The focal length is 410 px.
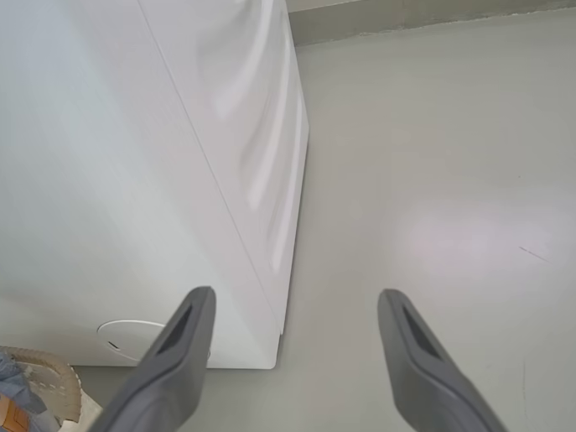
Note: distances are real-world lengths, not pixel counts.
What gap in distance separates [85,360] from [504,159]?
1.888 feet

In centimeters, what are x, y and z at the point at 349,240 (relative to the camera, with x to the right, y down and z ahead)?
(7.8, 3.2, 51.6)

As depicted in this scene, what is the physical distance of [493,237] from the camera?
18.54 inches

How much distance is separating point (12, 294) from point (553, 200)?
22.79 inches

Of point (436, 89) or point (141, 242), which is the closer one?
point (141, 242)

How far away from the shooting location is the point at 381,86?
75.3cm

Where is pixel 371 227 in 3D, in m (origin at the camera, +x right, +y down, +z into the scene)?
(0.108, 0.016, 0.525)

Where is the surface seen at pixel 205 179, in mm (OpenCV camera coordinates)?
(-53, -23, 267)

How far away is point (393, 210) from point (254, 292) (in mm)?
263

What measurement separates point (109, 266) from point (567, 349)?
1.310 feet

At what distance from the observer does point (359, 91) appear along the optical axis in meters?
0.76

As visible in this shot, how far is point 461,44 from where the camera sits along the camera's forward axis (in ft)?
2.65

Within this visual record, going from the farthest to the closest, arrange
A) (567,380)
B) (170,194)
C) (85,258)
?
(567,380) → (85,258) → (170,194)

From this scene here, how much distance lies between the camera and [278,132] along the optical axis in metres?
0.46

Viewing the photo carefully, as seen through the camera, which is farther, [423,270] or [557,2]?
[557,2]

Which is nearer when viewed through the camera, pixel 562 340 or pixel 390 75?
pixel 562 340

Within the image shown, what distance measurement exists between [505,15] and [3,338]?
1004mm

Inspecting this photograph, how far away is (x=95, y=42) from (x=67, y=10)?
1.5 cm

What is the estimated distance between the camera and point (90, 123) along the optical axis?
19.6 cm

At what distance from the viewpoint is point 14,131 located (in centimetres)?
20.5

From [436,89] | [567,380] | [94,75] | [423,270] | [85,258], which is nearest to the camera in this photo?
[94,75]

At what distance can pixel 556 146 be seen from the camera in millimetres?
555

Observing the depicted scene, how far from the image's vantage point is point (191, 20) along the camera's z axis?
10.23 inches
